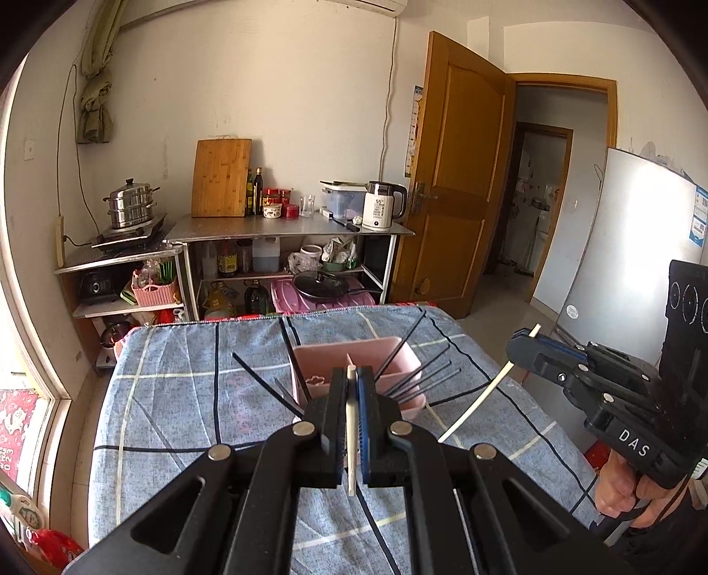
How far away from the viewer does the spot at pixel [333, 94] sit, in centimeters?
Approximately 123.1 centimeters.

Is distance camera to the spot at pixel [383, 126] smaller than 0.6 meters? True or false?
False.

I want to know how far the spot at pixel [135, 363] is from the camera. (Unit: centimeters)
I'd estimate 39.0 centimeters.

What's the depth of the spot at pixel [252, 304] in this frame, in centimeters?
Roughly 158.8 centimeters.

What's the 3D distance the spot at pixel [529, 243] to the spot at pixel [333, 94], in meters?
Around 3.442 meters, point to point.

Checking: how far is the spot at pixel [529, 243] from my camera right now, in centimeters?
Around 330.1 centimeters.

